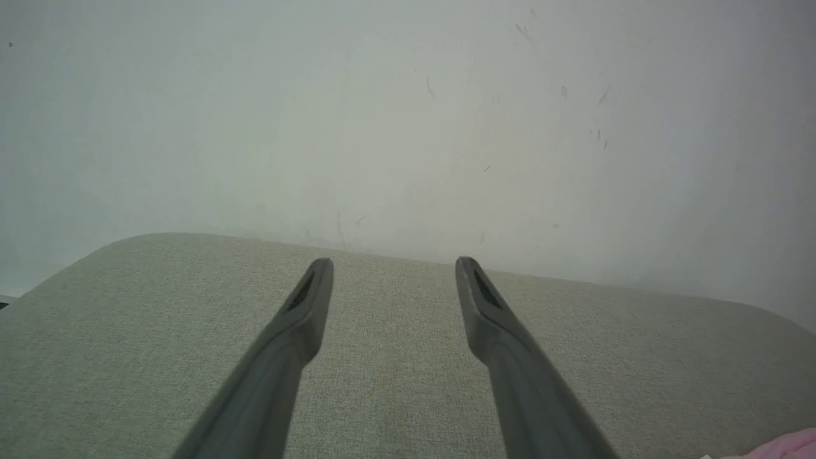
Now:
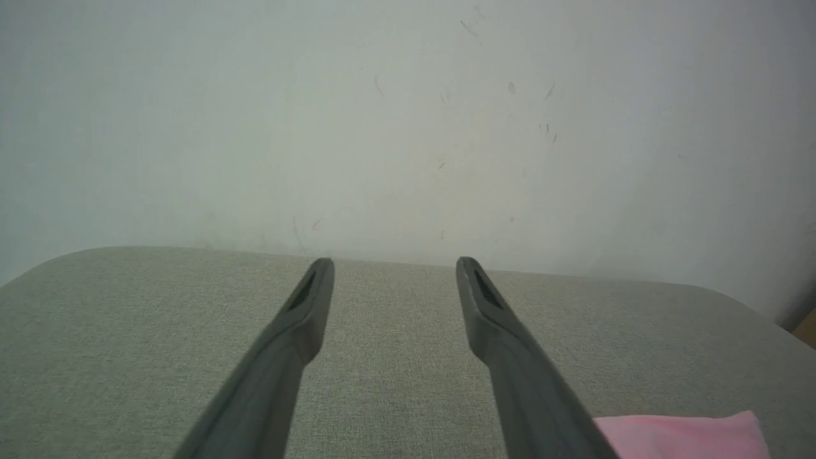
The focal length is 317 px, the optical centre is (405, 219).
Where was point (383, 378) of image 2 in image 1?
[435, 372]
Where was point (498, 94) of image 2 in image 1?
[549, 97]
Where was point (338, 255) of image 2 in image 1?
[377, 253]
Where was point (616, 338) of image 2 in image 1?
[669, 351]
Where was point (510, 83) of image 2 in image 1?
[561, 87]
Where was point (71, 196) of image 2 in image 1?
[133, 184]
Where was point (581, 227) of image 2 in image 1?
[626, 238]
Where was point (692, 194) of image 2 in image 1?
[747, 208]
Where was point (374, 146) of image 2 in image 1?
[420, 147]
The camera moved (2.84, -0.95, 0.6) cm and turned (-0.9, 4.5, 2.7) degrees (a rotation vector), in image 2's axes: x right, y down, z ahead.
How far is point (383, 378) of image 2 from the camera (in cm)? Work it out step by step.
Match in image 1: (435, 372)
Lens distortion: small
With the camera's turn undone = (435, 372) rotated by (0.9, -4.5, -2.7) degrees = (417, 364)
Shift in x = 417 - 383 = 34 px
Pixels from centre = 417 - 405 = 12 px
Depth = (focal length · move right - pixels from centre · move ahead) / shift = (317 · 2.84 - 12 · 0.6) / 34 = (900.28 - 7.2) / 34 = 893.08 / 34 = 26.3 cm
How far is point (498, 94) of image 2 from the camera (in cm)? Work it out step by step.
Match in image 1: (549, 97)
Lens distortion: small
With the camera's turn undone = (549, 97) rotated by (0.9, -4.5, -2.7) degrees = (515, 89)
Shift in x = 515 - 498 = 17 px
Pixels from centre = 515 - 405 = 110 px
Depth = (focal length · move right - pixels from centre · move ahead) / shift = (317 · 2.84 - 110 · 0.6) / 17 = (900.28 - 66) / 17 = 834.28 / 17 = 49.1 cm
